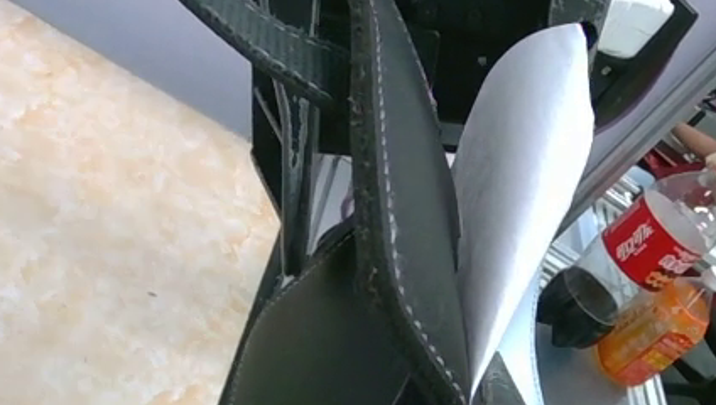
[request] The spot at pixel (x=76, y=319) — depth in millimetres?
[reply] Roughly 599mm from the viewpoint.
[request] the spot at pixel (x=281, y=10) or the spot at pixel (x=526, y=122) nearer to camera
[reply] Closer: the spot at pixel (x=526, y=122)
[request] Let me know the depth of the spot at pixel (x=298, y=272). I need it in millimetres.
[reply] Roughly 199mm from the viewpoint.
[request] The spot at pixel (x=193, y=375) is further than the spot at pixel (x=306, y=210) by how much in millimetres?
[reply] 414mm more distance.
